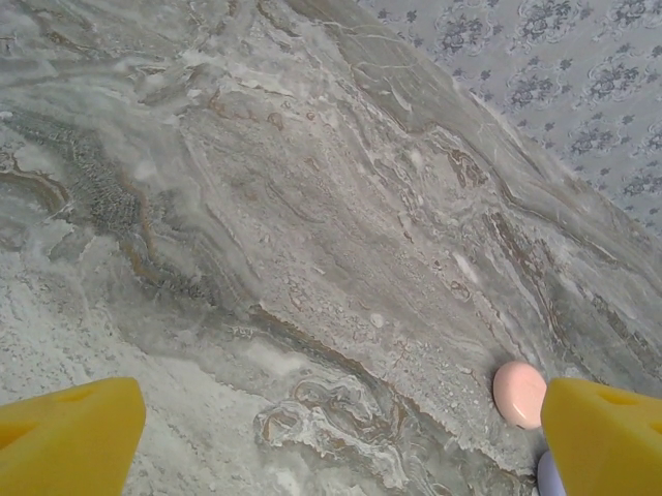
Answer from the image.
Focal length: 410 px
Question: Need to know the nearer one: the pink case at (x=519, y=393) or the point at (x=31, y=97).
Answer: point at (x=31, y=97)

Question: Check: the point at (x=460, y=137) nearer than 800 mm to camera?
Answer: Yep

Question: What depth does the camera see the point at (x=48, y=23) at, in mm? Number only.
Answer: 249

